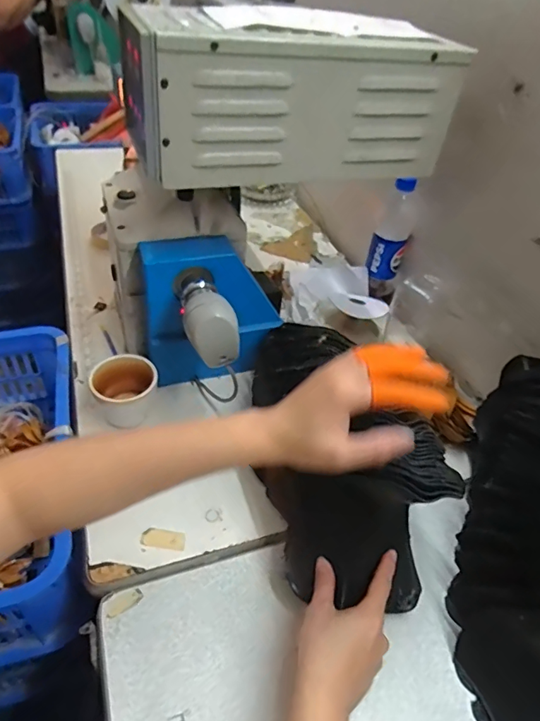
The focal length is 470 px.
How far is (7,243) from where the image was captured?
1369 millimetres

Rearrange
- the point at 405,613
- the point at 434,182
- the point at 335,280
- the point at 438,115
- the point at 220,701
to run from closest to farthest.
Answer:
the point at 220,701
the point at 405,613
the point at 438,115
the point at 434,182
the point at 335,280

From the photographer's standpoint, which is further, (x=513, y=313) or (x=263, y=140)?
(x=513, y=313)

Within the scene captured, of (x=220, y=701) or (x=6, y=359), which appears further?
(x=6, y=359)

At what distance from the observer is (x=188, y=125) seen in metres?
0.44

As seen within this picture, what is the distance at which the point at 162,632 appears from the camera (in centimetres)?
43.2

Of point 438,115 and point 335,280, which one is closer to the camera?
point 438,115

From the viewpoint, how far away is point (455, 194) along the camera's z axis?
0.67 meters

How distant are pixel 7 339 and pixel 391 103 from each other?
0.61 meters

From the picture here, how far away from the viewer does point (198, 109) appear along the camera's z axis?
1.422ft

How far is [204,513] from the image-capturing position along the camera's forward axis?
0.53 metres

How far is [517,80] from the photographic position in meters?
0.53

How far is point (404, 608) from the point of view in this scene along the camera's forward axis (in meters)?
0.45

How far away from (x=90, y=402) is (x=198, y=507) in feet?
0.73

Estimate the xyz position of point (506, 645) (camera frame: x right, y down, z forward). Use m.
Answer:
(0.201, 0.242, 0.409)

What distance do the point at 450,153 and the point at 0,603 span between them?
74.6 cm

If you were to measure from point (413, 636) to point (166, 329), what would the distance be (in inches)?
17.19

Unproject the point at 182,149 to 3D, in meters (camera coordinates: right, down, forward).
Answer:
(-0.085, -0.204, 0.455)

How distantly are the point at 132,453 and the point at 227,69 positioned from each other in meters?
0.34

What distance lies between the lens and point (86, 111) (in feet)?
5.04

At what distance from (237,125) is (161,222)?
0.568ft

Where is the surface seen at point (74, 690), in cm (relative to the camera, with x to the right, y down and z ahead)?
(-29.4, 49.4, 70.5)

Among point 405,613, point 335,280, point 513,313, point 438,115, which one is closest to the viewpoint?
point 405,613
